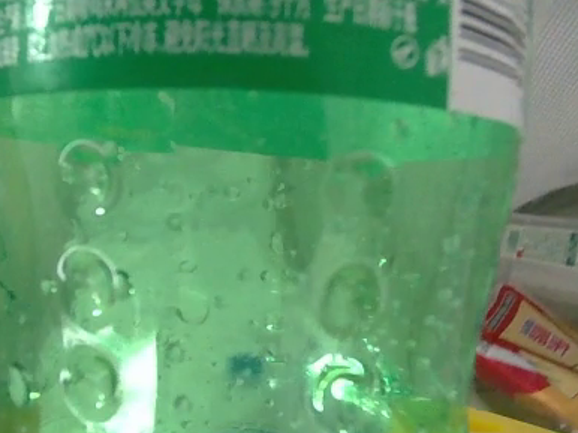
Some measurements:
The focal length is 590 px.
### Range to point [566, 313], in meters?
Around 0.42 meters.

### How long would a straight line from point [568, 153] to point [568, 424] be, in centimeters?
Somewhere around 18 centimeters.

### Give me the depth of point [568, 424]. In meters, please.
Point [568, 424] sits about 0.38 meters away.

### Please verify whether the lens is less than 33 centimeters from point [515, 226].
No.

